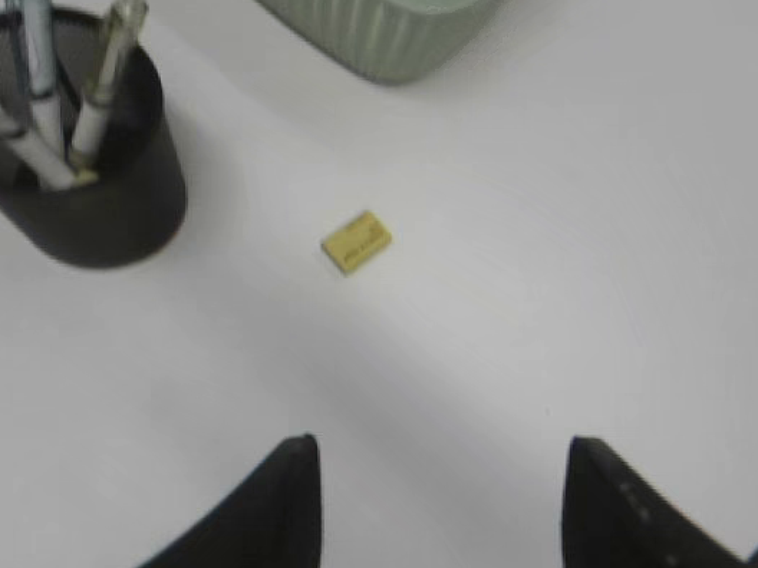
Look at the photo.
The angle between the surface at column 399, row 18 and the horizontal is 84°.
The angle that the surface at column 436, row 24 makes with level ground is 84°.
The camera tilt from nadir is 18°.
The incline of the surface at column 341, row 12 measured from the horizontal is 84°.
